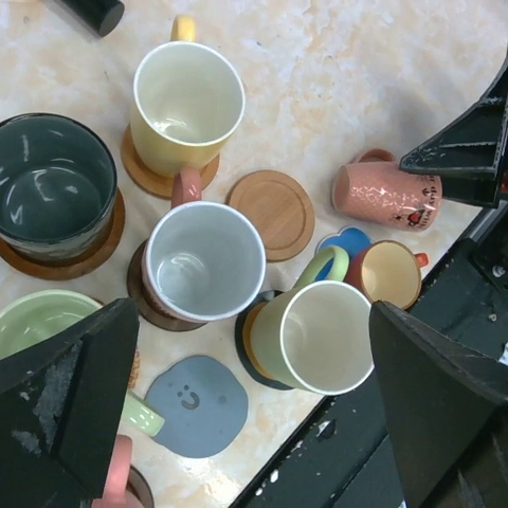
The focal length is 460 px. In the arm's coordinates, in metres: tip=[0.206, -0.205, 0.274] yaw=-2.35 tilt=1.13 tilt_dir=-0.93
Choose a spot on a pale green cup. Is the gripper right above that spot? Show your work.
Pale green cup: at (19, 318)
Where the gripper would land: (160, 344)
Error right in the picture ≈ -0.098 m
Error up in the picture ≈ 0.011 m
Picture right, in the arm's axes = (cos(yaw), sin(yaw)) = (cos(-2.35), sin(-2.35)) = (-0.703, -0.711)
Picture up, in the arm's axes = (-sin(yaw), cos(yaw)) = (0.711, -0.703)
Move = error right × picture right + error up × picture up = -0.098 × (-0.703, -0.711) + 0.011 × (0.711, -0.703) = (0.077, 0.062) m
Goal = tip + move = (0.206, -0.205) + (0.077, 0.062) = (0.283, -0.143) m
Length of the move = √(0.077² + 0.062²) = 0.099 m
Lined up (within 0.02 m)? 0.099 ≥ 0.02, so no
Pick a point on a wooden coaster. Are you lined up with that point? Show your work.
Wooden coaster: at (269, 196)
Where the gripper would land: (160, 344)
Error right in the picture ≈ 0.096 m
Error up in the picture ≈ 0.142 m
Picture right, in the arm's axes = (cos(yaw), sin(yaw)) = (cos(-2.35), sin(-2.35)) = (-0.703, -0.711)
Picture up, in the arm's axes = (-sin(yaw), cos(yaw)) = (0.711, -0.703)
Move = error right × picture right + error up × picture up = 0.096 × (-0.703, -0.711) + 0.142 × (0.711, -0.703) = (0.033, -0.168) m
Goal = tip + move = (0.206, -0.205) + (0.033, -0.168) = (0.239, -0.373) m
Length of the move = √(0.033² + (-0.168)²) = 0.171 m
Lined up (within 0.02 m)? 0.171 ≥ 0.02, so no
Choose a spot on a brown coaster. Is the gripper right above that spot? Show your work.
Brown coaster: at (157, 184)
Where the gripper would land: (160, 344)
Error right in the picture ≈ -0.010 m
Error up in the picture ≈ 0.139 m
Picture right, in the arm's axes = (cos(yaw), sin(yaw)) = (cos(-2.35), sin(-2.35)) = (-0.703, -0.711)
Picture up, in the arm's axes = (-sin(yaw), cos(yaw)) = (0.711, -0.703)
Move = error right × picture right + error up × picture up = -0.010 × (-0.703, -0.711) + 0.139 × (0.711, -0.703) = (0.106, -0.091) m
Goal = tip + move = (0.206, -0.205) + (0.106, -0.091) = (0.312, -0.296) m
Length of the move = √(0.106² + (-0.091)²) = 0.140 m
Lined up (within 0.02 m)? 0.140 ≥ 0.02, so no
